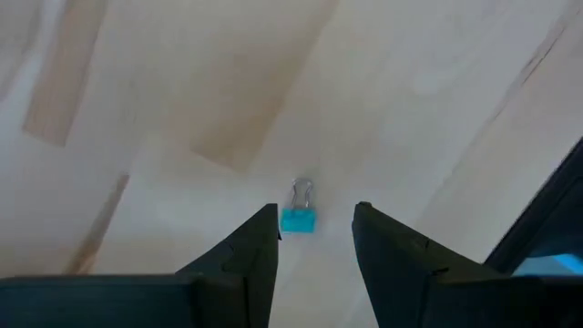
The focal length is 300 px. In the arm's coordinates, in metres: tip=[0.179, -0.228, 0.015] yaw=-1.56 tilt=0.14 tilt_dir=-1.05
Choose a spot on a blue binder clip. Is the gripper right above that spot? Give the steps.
Blue binder clip: at (298, 219)
Where the gripper would land: (307, 189)
Gap right in the picture: about -0.004 m
Gap up in the picture: about -0.014 m
Picture right, in the arm's axes = (cos(yaw), sin(yaw)) = (cos(-1.56), sin(-1.56)) = (0.011, -1.000)
Picture up, in the arm's axes = (-sin(yaw), cos(yaw)) = (1.000, 0.011)
Move = gap right * picture right + gap up * picture up = -0.004 * (0.011, -1.000) + (-0.014) * (1.000, 0.011) = (-0.014, 0.004) m
New position = tip + move = (0.179, -0.228) + (-0.014, 0.004) = (0.165, -0.224) m
Distance to move = sqrt((-0.014)^2 + 0.004^2) = 0.015 m
Lined up (within 0.02 m)? 0.015 < 0.02, so yes
